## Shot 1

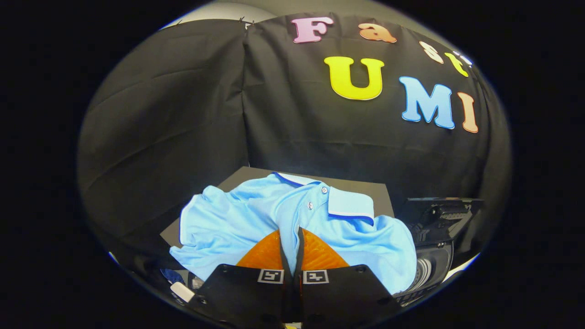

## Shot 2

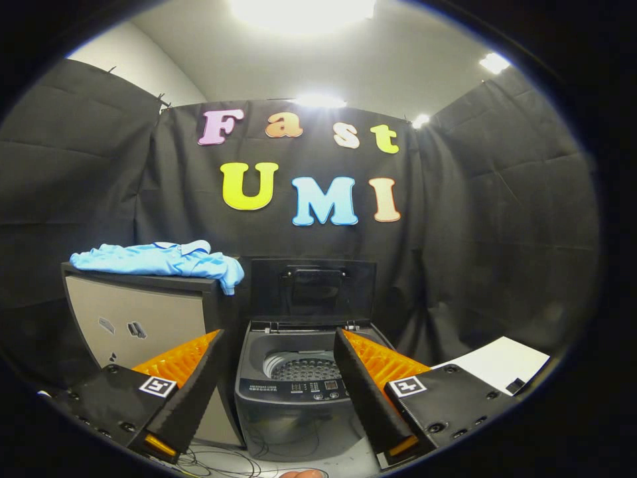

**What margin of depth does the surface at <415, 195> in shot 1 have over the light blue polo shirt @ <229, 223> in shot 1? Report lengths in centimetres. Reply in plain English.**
Taking the light blue polo shirt @ <229, 223> in shot 1 as the reference, the surface at <415, 195> in shot 1 is farther away by 51.4cm.

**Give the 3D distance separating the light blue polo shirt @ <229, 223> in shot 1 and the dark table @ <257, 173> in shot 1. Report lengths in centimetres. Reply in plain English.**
The direct distance between the light blue polo shirt @ <229, 223> in shot 1 and the dark table @ <257, 173> in shot 1 works out to 19.9cm.

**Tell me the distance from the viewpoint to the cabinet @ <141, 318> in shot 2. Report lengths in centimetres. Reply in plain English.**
From where the picture was taken, the cabinet @ <141, 318> in shot 2 is about 26.1cm away.

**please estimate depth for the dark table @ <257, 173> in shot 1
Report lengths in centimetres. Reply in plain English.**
The camera is separated from the dark table @ <257, 173> in shot 1 by 37.7cm.

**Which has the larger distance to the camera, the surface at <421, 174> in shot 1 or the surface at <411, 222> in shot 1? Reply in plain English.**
Of the surface at <421, 174> in shot 1 and the surface at <411, 222> in shot 1, the camera is farther from the surface at <411, 222> in shot 1.

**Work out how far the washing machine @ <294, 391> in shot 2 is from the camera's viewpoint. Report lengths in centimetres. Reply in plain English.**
The depth of the washing machine @ <294, 391> in shot 2 is 30.8cm.

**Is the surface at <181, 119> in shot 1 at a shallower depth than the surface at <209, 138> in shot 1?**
yes

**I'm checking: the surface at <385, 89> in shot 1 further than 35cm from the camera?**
yes

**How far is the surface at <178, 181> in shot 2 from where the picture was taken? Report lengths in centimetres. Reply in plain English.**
The picture puts the surface at <178, 181> in shot 2 at a depth of 95.9cm.

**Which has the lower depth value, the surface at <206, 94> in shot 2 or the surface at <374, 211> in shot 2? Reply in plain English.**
Of the surface at <206, 94> in shot 2 and the surface at <374, 211> in shot 2, the camera is closer to the surface at <374, 211> in shot 2.

